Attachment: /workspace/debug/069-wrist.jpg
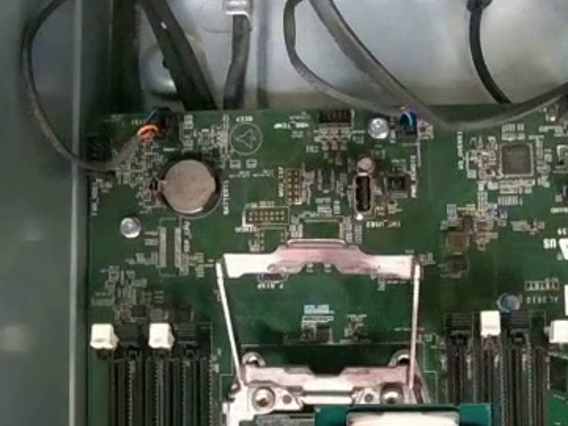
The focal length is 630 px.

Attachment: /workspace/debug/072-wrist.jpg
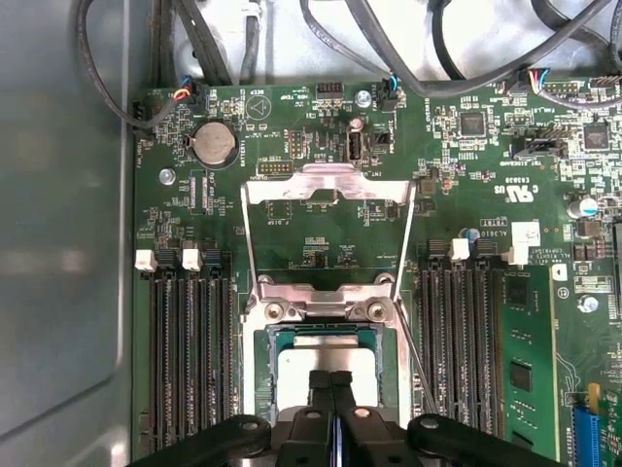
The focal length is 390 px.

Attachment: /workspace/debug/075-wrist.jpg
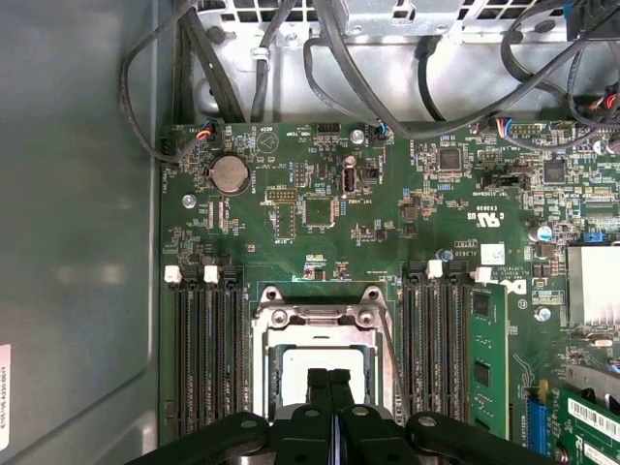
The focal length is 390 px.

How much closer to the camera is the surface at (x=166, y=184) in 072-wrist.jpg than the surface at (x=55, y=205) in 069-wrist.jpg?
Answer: 47 millimetres
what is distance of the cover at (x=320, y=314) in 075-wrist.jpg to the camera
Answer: 205 millimetres
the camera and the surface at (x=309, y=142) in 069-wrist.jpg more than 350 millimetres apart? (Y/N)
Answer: N
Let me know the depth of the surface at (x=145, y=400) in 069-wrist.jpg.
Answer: 233 millimetres
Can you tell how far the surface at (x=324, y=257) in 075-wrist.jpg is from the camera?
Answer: 213 millimetres
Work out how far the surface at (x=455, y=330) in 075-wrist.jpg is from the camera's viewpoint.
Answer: 207 millimetres
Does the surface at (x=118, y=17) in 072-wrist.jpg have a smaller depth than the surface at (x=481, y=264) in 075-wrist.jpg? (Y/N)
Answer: Y
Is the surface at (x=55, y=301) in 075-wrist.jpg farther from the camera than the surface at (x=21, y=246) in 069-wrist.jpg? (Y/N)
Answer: N
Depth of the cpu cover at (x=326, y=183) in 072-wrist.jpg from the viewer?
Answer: 133 millimetres
